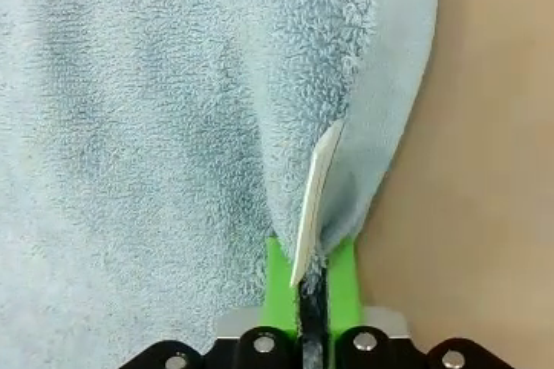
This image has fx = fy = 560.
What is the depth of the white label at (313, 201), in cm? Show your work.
True span ≈ 3.9 cm
Endpoints: (296, 287), (330, 124)
Apparent span = √((330 − 296)² + (287 − 124)²) = 167 px
Depth = focal length × true span ÷ apparent span = 560 × 3.9 ÷ 167 = 13.1 cm
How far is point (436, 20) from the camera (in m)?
0.141
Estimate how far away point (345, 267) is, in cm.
13.0
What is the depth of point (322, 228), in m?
0.136
